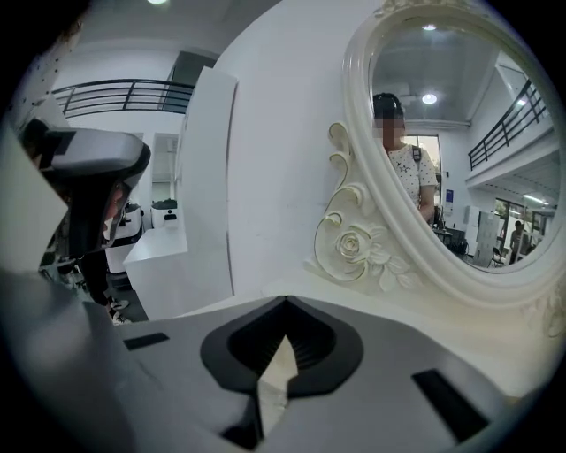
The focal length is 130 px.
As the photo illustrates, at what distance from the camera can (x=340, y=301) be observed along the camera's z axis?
221mm

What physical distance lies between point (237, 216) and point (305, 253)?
1.500ft

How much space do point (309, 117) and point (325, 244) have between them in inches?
13.28

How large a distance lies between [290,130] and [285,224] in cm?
29.3

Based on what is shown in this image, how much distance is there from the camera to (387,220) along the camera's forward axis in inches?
6.91

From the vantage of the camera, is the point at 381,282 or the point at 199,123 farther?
the point at 199,123

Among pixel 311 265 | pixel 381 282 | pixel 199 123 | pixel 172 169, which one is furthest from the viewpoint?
pixel 172 169

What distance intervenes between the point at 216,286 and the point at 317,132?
0.978 meters

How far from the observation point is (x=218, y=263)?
80.1 centimetres

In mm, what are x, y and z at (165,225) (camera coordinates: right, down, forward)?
(-1498, -59, 1352)

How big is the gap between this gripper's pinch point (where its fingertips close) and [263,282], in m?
0.506

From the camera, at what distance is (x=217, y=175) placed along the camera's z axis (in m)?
0.701

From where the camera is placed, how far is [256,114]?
464 mm

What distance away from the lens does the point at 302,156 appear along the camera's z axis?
339mm

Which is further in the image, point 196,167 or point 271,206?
point 196,167

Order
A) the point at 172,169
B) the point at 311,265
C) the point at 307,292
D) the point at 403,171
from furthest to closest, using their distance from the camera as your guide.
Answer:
1. the point at 172,169
2. the point at 311,265
3. the point at 307,292
4. the point at 403,171

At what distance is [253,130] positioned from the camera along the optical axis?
0.494 metres

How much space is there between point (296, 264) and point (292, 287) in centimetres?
13.9

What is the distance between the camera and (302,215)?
365 mm

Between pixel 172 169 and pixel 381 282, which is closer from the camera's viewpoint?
pixel 381 282

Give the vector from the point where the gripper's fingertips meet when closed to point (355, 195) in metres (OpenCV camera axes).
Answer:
(0.125, -0.112, 0.102)

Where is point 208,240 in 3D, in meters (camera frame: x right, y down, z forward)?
(-0.457, 0.061, 0.729)

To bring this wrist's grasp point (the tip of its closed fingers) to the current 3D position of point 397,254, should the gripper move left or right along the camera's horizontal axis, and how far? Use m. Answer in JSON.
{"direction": "right", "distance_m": 0.186}

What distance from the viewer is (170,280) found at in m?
0.589

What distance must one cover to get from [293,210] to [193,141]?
0.685 meters

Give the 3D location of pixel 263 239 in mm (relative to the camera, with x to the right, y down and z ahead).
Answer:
(-84, 37, 518)

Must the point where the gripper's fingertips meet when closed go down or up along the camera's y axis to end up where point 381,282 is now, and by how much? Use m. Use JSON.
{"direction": "down", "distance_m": 0.039}
